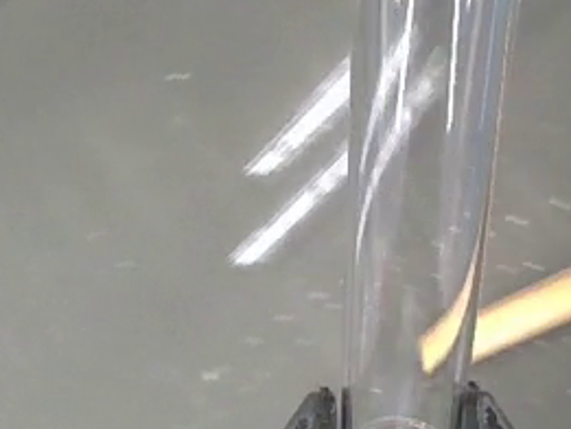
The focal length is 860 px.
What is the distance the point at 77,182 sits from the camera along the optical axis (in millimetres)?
349

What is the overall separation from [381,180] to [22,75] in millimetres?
273

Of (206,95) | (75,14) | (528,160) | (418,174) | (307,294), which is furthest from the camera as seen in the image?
(75,14)

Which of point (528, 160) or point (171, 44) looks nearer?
point (528, 160)

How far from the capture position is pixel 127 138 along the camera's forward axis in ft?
1.120

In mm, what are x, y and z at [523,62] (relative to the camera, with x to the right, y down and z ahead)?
(79, -51, 283)

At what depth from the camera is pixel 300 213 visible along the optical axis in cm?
31.1

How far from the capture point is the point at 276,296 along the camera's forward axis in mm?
312

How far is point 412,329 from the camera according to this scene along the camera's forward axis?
129mm

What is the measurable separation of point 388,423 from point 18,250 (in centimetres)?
25.4

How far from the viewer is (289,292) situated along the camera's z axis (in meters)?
0.310

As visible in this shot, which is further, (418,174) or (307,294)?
(307,294)

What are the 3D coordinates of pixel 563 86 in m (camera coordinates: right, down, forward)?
(0.091, -0.042, 0.276)

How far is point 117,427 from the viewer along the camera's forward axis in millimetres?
335

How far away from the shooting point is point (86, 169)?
1.141 ft

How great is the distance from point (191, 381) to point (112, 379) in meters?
0.034

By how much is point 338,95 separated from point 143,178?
82 mm

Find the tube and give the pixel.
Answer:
(432, 95)
